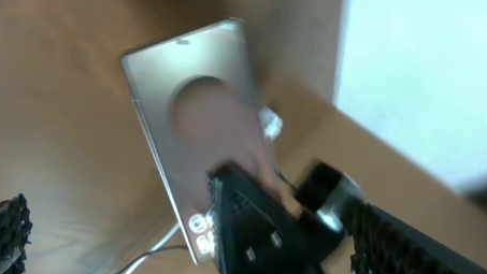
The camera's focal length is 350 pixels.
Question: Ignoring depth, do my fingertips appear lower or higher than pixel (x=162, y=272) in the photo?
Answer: higher

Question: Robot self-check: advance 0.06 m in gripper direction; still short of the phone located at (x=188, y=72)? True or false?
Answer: true

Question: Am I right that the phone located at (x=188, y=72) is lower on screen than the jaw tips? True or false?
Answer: false

